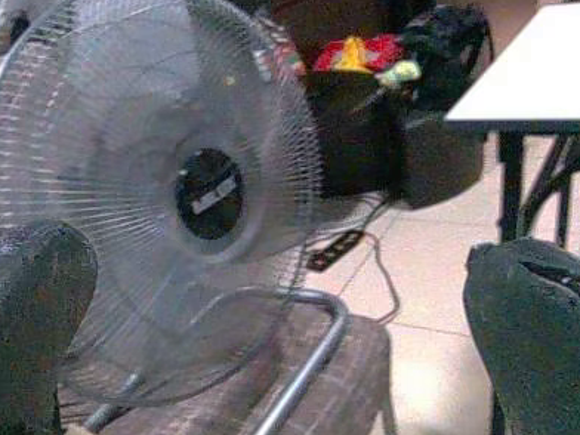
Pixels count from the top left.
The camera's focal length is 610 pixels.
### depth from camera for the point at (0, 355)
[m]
0.065 m

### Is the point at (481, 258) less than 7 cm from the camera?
no

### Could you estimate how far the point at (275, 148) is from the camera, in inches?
28.2 in

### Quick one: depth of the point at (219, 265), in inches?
25.4 in

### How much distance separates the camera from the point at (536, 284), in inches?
3.4 in

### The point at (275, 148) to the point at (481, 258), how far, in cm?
62.0 cm

